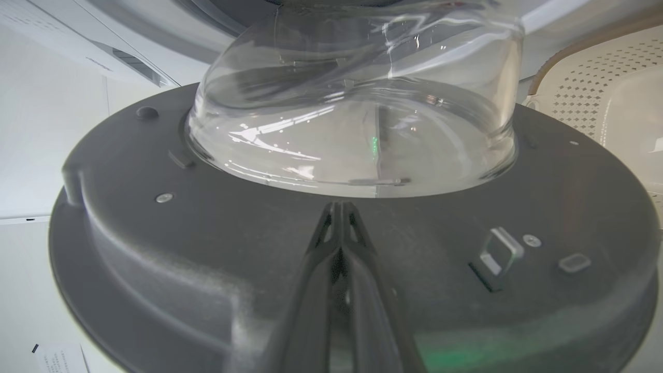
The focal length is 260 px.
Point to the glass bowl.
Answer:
[357, 104]

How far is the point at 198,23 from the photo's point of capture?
0.930 ft

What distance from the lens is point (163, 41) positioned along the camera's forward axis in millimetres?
293
